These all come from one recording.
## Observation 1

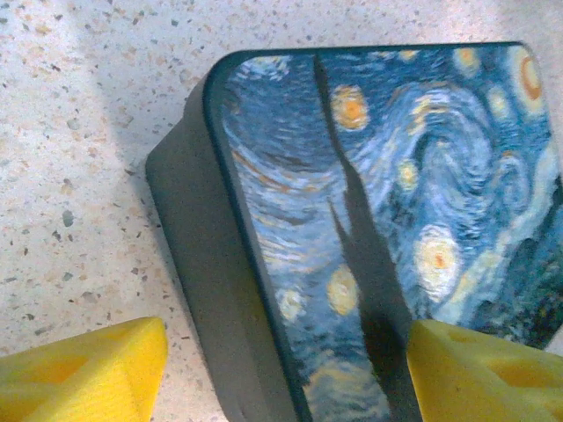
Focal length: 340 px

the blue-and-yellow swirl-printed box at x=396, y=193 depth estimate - 10.0 cm
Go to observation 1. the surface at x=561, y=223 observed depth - 15.6 cm
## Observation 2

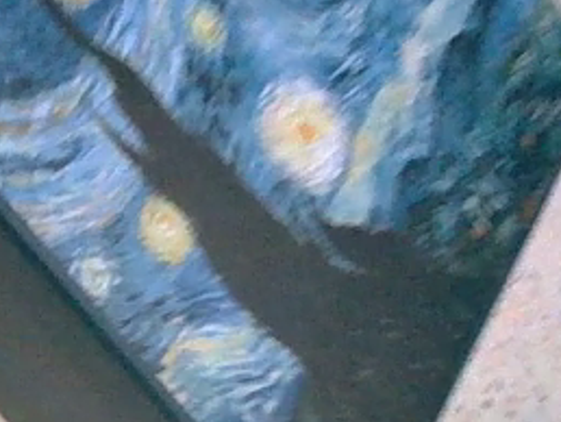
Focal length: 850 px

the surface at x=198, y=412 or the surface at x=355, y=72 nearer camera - the surface at x=198, y=412
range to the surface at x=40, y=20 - 13.4 cm
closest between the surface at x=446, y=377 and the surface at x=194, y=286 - the surface at x=194, y=286
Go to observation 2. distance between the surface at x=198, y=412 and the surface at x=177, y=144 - 4.5 cm
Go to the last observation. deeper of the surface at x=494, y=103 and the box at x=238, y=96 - the surface at x=494, y=103
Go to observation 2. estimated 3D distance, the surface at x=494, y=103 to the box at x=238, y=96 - 8.1 cm
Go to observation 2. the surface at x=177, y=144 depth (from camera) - 14.7 cm
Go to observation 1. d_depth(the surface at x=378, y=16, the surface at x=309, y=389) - 14.1 cm
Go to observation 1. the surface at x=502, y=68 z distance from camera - 13.9 cm
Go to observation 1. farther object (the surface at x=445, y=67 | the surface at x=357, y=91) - the surface at x=445, y=67
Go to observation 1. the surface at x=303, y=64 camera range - 8.6 cm
